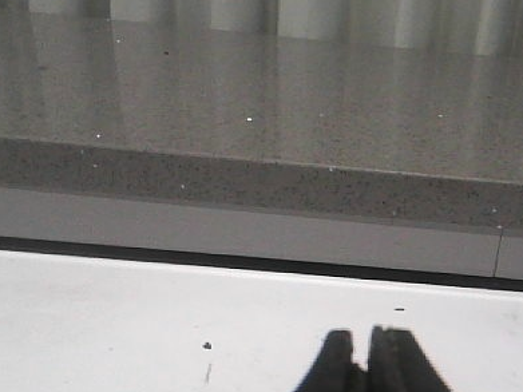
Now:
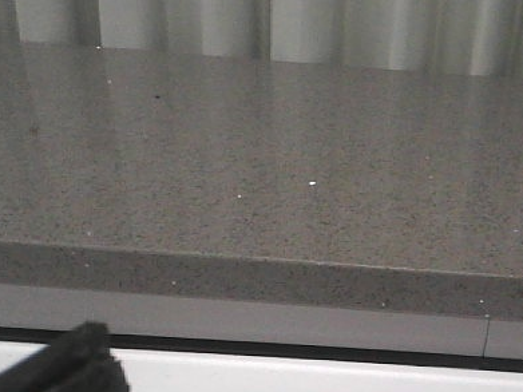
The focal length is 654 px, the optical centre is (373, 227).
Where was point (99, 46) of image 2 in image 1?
[109, 18]
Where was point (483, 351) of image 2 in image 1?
[493, 271]
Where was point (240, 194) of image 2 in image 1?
[249, 118]
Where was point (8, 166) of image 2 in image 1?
[17, 89]
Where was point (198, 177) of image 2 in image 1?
[207, 105]
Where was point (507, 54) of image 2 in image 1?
[512, 35]
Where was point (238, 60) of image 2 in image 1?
[246, 35]
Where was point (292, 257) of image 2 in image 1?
[303, 161]
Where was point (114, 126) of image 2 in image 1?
[123, 69]
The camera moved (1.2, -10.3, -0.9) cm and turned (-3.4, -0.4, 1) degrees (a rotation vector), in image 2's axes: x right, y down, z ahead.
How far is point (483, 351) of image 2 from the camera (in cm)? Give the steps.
Match in image 1: (493, 271)
Lens distortion: small
With the camera's turn undone = (493, 271) rotated by (3.4, 0.4, -1) degrees = (498, 230)
Parallax in y = 230 - 351 = -121 px
Pixels from centre = 230 - 227 = 3 px
Depth = (focal length * move down - pixels from centre * move ahead) / parallax = (654 * (-10.3) - 3 * (-0.9)) / (-121) = (-6736.2 - (-2.7)) / (-121) = -6733.5 / (-121) = 55.6 cm
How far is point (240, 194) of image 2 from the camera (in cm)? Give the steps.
Match in image 1: (249, 118)
Lens distortion: small
With the camera's turn undone = (249, 118) rotated by (3.4, 0.4, -1) degrees = (250, 80)
Parallax in y = 80 - 194 = -114 px
Pixels from centre = 80 - 227 = -147 px
Depth = (focal length * move down - pixels from centre * move ahead) / parallax = (654 * (-10.3) - (-147) * (-0.9)) / (-114) = (-6736.2 - 132.3) / (-114) = -6868.5 / (-114) = 60.2 cm
